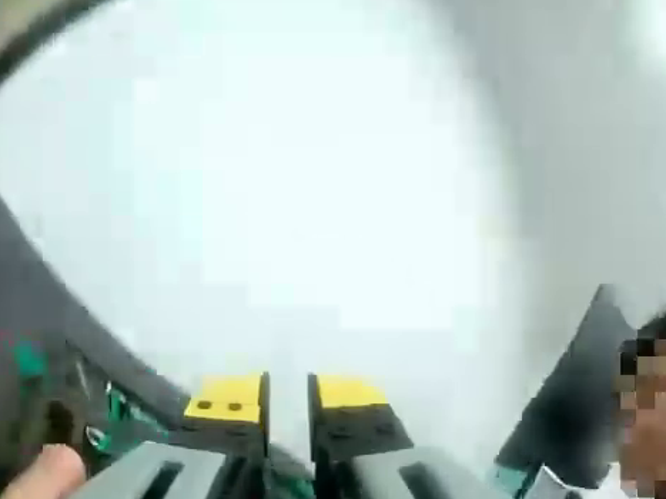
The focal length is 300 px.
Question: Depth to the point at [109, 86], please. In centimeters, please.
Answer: 20.2 cm.

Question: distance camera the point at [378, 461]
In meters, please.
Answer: Somewhere near 0.057 m.

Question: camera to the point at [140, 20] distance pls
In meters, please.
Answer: Looks like 0.201 m.

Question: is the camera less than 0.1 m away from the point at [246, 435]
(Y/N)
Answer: Y

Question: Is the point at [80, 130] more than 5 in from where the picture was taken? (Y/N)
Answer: Y

